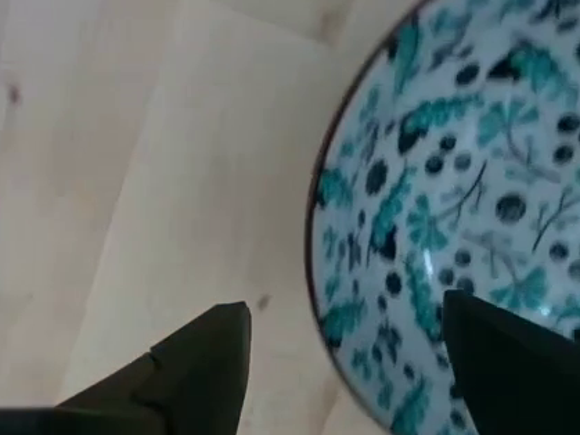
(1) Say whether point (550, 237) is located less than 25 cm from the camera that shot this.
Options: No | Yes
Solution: Yes
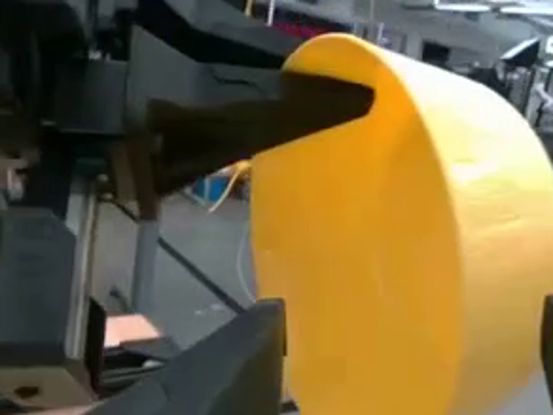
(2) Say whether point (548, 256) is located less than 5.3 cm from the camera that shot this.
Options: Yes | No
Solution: No
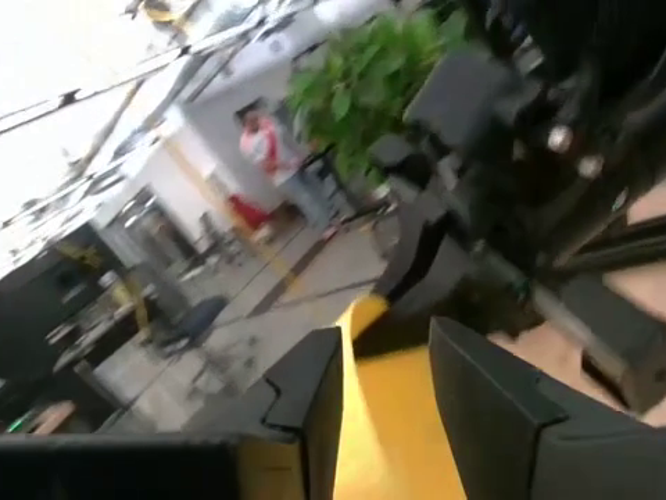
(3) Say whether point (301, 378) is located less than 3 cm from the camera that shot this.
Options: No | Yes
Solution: No
